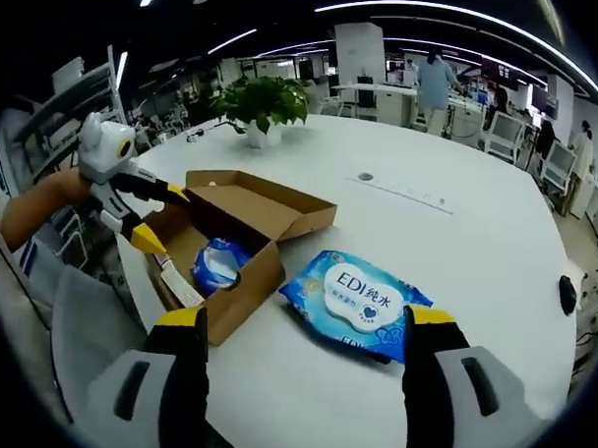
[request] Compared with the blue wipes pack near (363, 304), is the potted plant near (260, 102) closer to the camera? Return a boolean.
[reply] false
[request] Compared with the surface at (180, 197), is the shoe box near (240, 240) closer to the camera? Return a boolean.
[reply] false
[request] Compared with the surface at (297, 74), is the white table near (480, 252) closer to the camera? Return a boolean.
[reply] true
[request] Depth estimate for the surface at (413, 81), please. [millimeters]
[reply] 3582
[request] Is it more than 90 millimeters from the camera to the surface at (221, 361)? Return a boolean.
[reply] true
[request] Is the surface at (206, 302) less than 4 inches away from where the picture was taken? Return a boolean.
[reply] false
